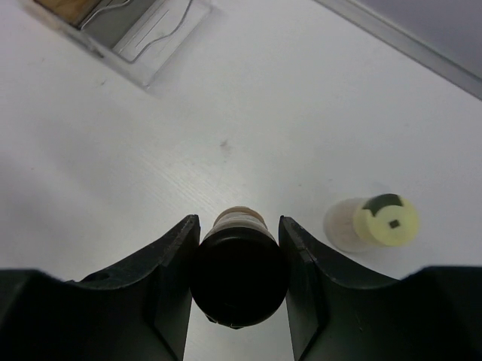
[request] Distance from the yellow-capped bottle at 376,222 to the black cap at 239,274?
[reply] Approximately 190 millimetres.
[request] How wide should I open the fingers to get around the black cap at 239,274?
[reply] The black cap at 239,274: about 37 millimetres.
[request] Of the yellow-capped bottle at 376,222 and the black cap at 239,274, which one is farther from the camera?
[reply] The yellow-capped bottle, I'd say.
